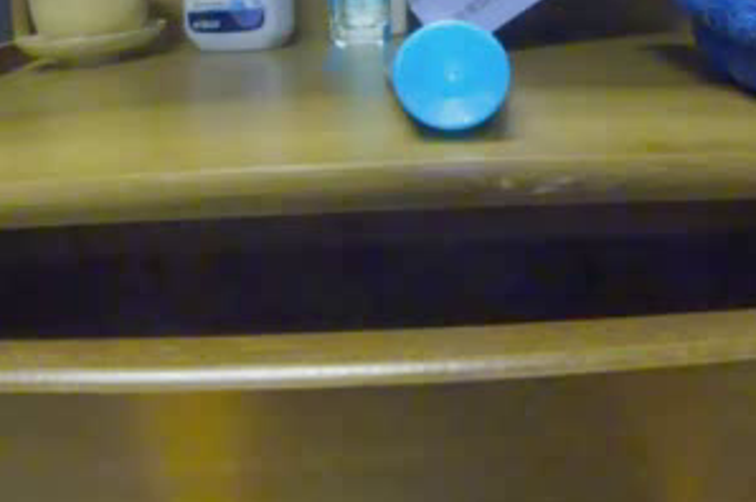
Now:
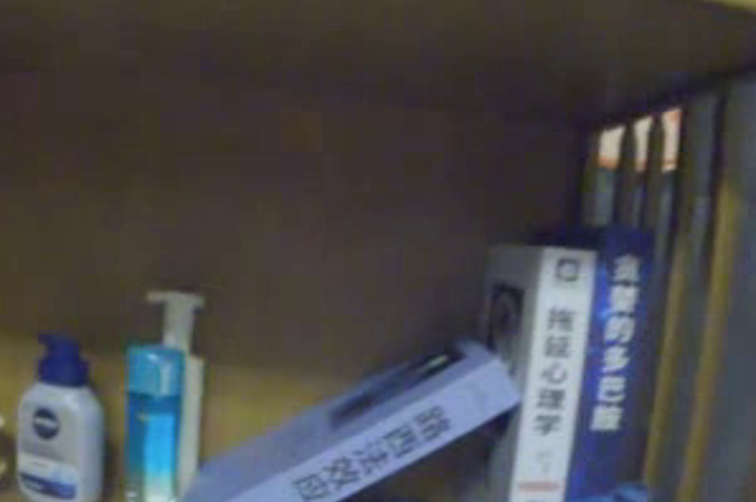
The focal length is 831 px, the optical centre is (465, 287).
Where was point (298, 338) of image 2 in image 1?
out of view
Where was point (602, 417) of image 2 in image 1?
out of view
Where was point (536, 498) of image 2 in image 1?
out of view
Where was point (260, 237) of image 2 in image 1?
out of view
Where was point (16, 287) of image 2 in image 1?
out of view
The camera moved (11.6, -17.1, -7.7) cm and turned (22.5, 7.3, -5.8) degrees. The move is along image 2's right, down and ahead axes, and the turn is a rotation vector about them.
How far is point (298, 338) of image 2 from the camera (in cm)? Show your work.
In image 1: out of view, so can't triangulate
Depth by eye ≈ 63.4 cm
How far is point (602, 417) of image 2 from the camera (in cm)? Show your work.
In image 1: out of view, so can't triangulate
Depth by eye ≈ 49.2 cm
